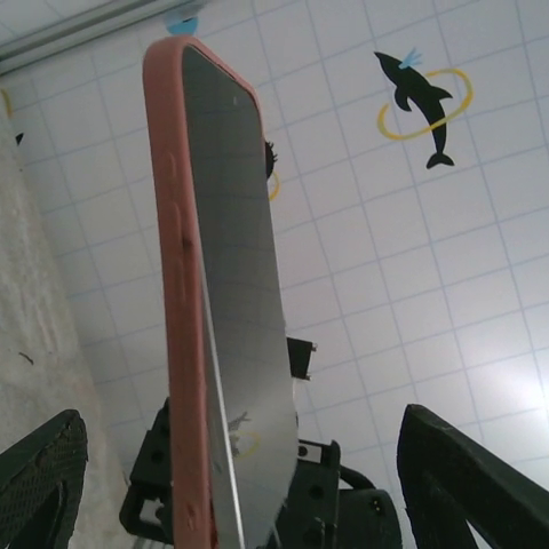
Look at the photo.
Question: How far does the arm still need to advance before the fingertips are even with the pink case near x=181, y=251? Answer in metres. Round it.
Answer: approximately 0.04 metres

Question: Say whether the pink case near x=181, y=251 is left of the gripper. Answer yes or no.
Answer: yes

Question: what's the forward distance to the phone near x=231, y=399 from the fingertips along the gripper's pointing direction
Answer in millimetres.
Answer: approximately 25 millimetres

